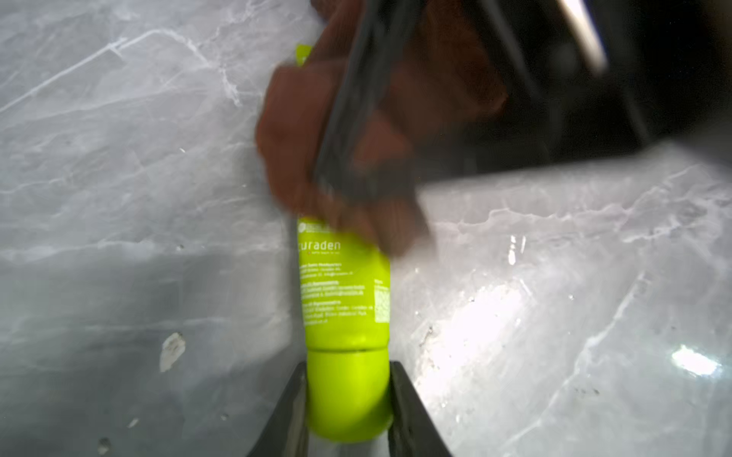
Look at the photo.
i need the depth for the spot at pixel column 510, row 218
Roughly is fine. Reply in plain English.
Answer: 12 centimetres, roughly.
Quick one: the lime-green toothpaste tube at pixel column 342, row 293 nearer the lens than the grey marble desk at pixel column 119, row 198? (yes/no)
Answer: yes
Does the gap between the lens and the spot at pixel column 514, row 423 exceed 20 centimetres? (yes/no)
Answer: no
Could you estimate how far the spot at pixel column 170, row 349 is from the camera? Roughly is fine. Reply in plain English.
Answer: The depth is 10 centimetres.
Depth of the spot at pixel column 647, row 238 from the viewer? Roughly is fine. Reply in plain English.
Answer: About 12 centimetres.
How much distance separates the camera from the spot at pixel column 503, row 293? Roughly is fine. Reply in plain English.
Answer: The spot at pixel column 503, row 293 sits about 11 centimetres away.
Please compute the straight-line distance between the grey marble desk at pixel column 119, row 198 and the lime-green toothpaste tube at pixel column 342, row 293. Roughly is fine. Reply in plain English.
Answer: 11 centimetres or so.
